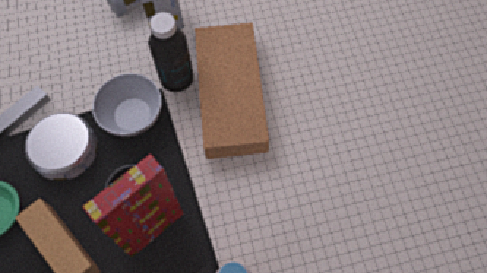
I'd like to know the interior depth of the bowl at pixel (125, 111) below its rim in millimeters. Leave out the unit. 36
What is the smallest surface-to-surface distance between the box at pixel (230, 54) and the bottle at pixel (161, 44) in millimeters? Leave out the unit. 8
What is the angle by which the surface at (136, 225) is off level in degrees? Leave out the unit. 90
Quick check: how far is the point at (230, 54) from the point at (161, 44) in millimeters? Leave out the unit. 114
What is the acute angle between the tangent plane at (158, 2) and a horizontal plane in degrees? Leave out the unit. 90
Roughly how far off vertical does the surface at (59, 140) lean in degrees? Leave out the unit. 90
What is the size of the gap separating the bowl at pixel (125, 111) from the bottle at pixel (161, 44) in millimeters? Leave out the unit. 14
